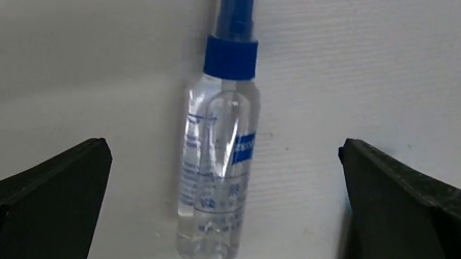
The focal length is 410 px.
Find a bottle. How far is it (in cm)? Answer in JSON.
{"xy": [221, 159], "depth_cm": 17.6}
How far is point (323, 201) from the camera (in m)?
0.224
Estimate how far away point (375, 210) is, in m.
0.114
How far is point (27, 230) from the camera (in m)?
0.092
